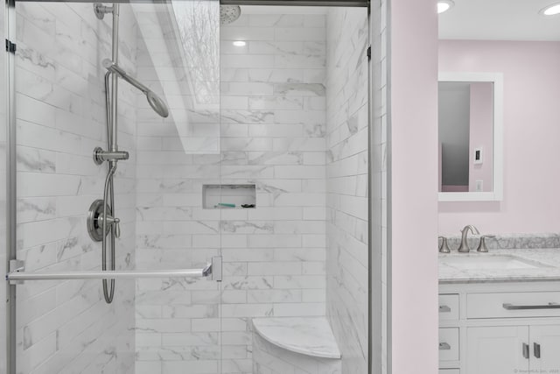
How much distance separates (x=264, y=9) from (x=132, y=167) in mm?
1293

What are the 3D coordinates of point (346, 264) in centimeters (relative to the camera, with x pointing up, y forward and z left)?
(-37, 173, -31)

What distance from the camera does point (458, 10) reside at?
6.74 ft

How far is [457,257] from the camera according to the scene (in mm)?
2121

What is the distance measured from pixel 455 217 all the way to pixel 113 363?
2079mm

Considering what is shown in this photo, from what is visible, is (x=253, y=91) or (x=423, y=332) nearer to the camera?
(x=423, y=332)

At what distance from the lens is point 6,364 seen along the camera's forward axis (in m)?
1.22

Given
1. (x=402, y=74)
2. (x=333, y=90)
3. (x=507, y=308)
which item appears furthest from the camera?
(x=333, y=90)

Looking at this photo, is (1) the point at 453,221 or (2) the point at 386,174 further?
(1) the point at 453,221

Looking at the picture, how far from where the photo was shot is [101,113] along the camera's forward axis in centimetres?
123

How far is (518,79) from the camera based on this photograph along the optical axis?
2.37 metres

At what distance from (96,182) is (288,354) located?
125 centimetres

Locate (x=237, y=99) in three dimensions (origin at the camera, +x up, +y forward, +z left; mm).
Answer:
(546, 2279, 265)

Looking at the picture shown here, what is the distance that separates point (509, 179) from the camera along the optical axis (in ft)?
7.80

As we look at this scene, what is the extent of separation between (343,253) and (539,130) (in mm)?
1652

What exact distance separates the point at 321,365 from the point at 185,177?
1199 mm

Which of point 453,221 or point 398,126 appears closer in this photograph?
point 398,126

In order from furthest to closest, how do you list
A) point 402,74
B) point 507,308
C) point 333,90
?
point 333,90 > point 507,308 > point 402,74

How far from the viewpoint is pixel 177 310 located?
1265 mm

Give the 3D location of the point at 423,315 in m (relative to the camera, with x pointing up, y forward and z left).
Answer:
(-0.38, 1.09, -0.43)

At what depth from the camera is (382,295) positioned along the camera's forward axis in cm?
119

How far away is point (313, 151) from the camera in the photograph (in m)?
2.33

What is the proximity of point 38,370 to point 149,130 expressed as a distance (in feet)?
2.94
